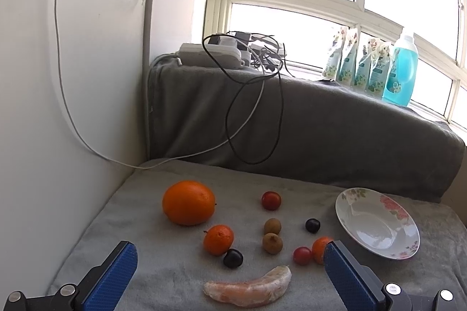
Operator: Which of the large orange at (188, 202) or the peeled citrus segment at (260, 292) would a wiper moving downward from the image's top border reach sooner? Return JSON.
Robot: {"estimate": "the large orange"}
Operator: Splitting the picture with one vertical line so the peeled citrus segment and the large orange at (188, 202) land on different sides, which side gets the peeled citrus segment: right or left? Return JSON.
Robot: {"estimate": "right"}
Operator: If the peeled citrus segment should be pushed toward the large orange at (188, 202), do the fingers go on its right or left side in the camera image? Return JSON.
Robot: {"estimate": "right"}
